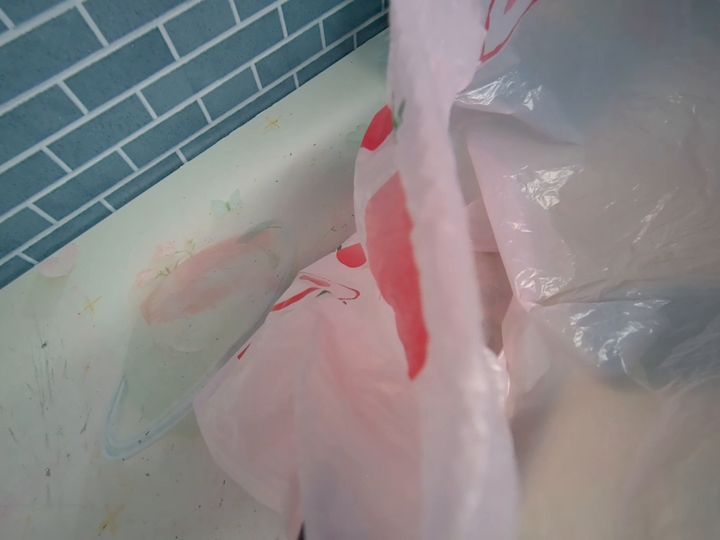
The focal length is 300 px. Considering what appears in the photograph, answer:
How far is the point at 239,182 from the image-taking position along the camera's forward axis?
393 millimetres

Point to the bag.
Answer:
(382,374)

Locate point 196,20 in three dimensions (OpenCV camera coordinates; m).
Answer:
(-0.200, -0.281, 0.372)

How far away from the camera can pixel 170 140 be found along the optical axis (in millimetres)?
424

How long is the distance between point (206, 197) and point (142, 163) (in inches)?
4.79

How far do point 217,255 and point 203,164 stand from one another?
0.499 feet

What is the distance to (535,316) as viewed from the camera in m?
0.232

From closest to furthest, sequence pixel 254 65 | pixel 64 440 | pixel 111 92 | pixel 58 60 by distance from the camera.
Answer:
pixel 64 440, pixel 58 60, pixel 111 92, pixel 254 65

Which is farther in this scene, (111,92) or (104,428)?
(111,92)

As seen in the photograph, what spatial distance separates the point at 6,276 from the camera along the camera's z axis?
366mm

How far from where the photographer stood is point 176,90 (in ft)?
1.303

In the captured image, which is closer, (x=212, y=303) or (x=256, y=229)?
(x=212, y=303)

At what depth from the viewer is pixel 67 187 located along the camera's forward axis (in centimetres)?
36.7

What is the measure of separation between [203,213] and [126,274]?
11.3cm

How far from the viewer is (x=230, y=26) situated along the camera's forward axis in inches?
15.83

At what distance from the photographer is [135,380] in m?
0.279

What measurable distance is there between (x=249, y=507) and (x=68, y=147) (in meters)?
0.430

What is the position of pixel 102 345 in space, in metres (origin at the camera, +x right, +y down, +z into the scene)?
(-0.279, 0.076, 0.300)
